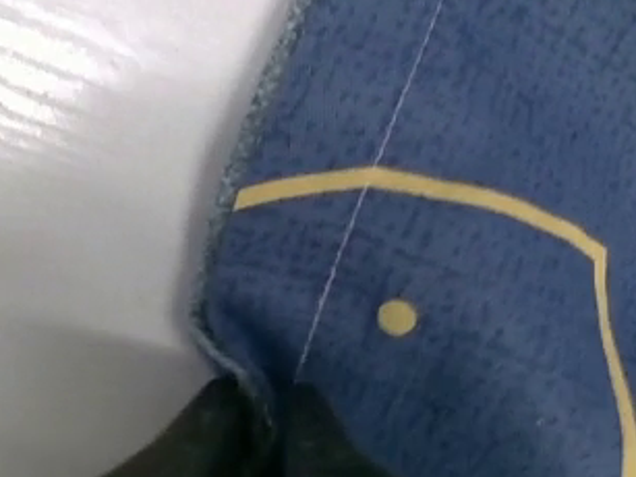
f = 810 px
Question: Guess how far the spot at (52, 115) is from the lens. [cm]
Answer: roughly 13.2 cm

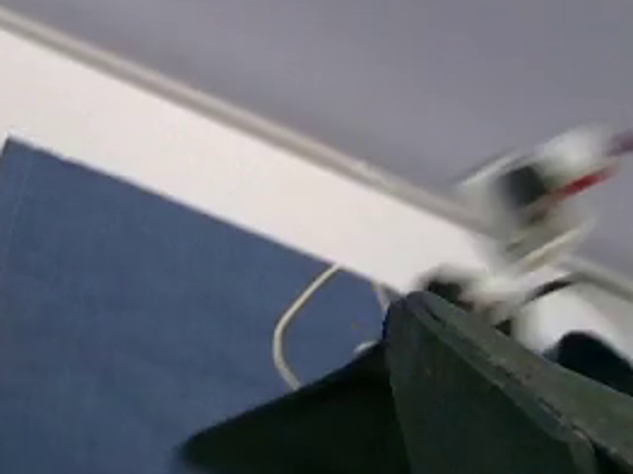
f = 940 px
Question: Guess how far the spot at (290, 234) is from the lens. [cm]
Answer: roughly 75.3 cm

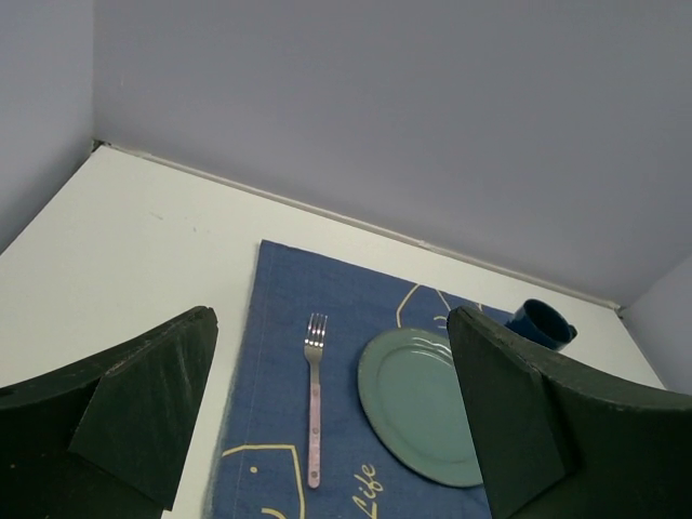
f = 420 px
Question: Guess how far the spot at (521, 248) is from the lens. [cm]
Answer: roughly 87.0 cm

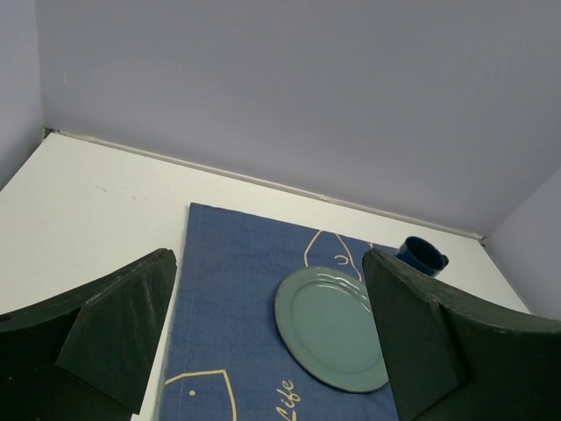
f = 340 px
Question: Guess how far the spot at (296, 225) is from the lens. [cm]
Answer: roughly 71.0 cm

